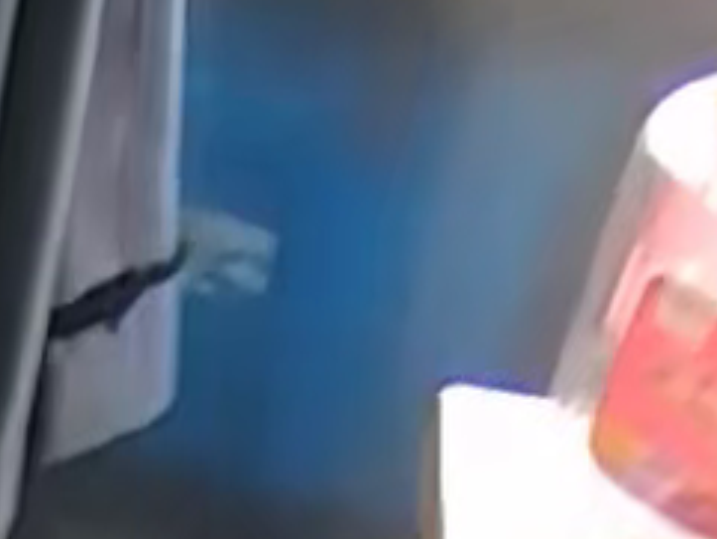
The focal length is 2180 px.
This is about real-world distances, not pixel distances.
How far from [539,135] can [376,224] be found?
0.10 meters

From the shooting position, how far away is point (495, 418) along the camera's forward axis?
0.66m

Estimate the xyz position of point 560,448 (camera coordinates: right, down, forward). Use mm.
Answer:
(58, 52, 648)

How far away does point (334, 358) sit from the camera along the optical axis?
3.944 feet

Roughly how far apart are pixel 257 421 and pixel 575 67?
0.37m

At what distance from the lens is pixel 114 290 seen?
0.75 meters

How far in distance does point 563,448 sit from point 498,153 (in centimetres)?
41.3

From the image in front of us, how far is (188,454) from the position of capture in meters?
1.32

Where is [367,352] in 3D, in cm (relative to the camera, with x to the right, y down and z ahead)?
(0.5, 4.5, 119.0)

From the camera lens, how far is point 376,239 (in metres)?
1.11

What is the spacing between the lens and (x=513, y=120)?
1024 mm

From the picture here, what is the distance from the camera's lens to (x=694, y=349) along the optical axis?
0.55 meters

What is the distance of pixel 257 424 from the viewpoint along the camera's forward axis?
1.27 metres

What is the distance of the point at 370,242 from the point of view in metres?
1.11

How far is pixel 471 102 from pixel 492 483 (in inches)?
16.16

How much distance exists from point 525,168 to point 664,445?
1.635 ft

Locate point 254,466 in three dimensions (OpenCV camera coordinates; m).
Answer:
(-0.062, 0.118, 1.308)
